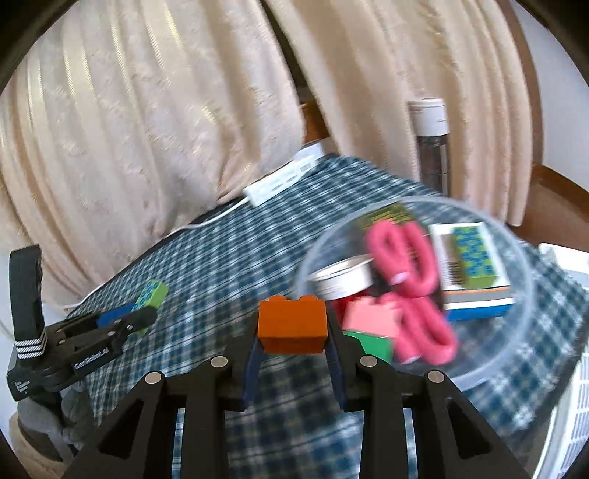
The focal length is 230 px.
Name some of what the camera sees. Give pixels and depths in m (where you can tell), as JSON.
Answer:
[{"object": "white-lidded cup", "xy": [340, 282], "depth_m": 0.185}, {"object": "white slatted crate", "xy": [574, 405]}, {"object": "orange brick", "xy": [292, 325], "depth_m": 0.098}, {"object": "pink cord", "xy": [420, 258]}, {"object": "white cap", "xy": [429, 118], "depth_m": 0.410}, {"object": "clear plastic bowl", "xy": [492, 341]}]

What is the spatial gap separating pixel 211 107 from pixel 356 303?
0.523m

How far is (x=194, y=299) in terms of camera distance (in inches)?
12.08

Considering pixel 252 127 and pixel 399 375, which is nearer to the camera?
pixel 399 375

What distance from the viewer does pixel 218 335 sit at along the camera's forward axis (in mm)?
240

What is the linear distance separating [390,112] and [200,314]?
1.823 feet

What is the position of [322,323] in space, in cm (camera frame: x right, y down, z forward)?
(1.2, 2.9, 9.8)

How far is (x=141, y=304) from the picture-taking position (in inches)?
7.67

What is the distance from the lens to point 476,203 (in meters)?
0.798

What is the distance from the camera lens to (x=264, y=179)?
0.468 meters

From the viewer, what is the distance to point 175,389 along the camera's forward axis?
0.204 ft

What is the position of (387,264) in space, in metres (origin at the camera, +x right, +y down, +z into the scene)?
(0.071, 0.004, 0.167)

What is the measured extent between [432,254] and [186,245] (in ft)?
1.572

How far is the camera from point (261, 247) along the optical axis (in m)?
0.343

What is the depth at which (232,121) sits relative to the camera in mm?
460

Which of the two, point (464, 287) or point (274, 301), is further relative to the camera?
point (464, 287)

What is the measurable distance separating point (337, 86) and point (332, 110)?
74mm

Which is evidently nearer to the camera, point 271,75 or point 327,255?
point 327,255
